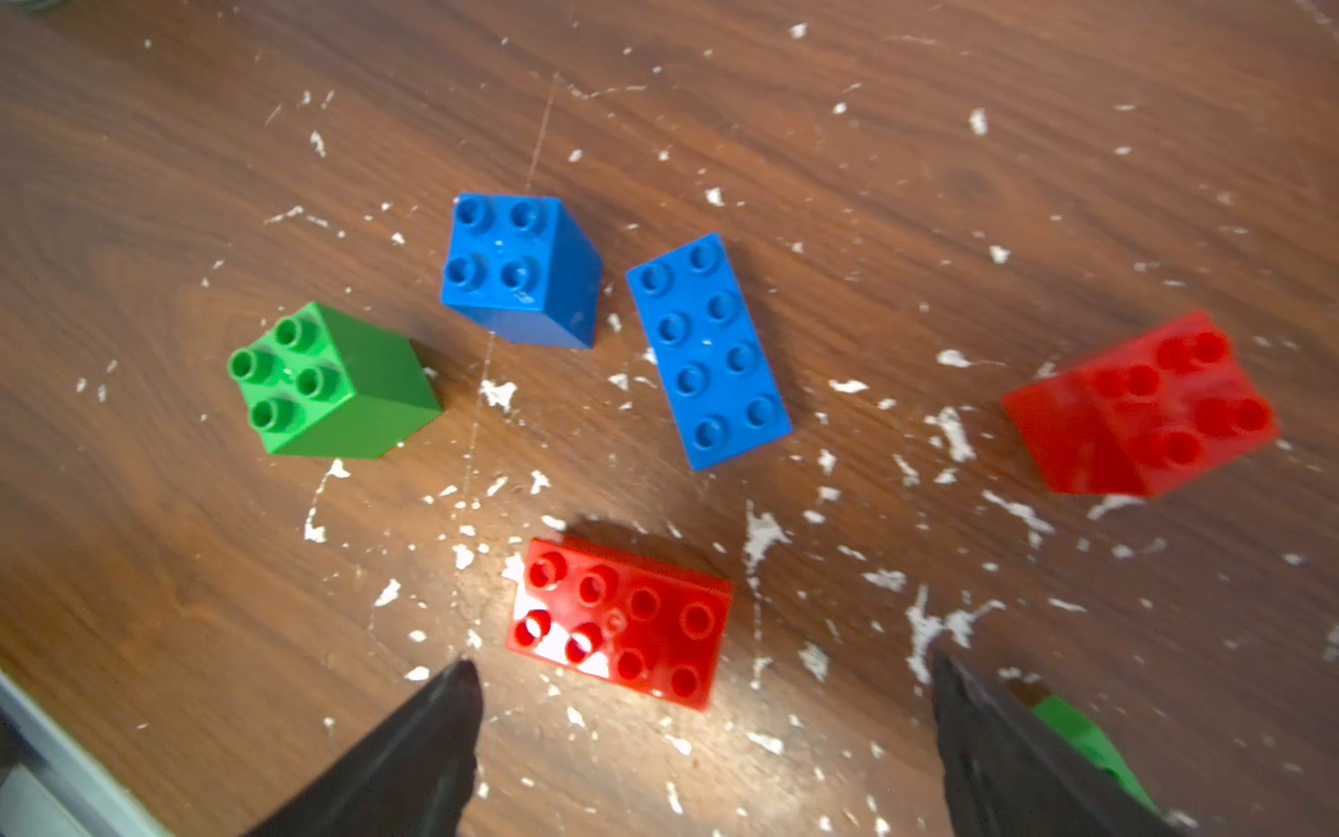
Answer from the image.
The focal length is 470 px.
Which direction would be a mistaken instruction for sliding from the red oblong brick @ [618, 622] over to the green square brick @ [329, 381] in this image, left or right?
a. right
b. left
a.
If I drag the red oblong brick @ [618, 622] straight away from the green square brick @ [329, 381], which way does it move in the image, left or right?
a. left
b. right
b.
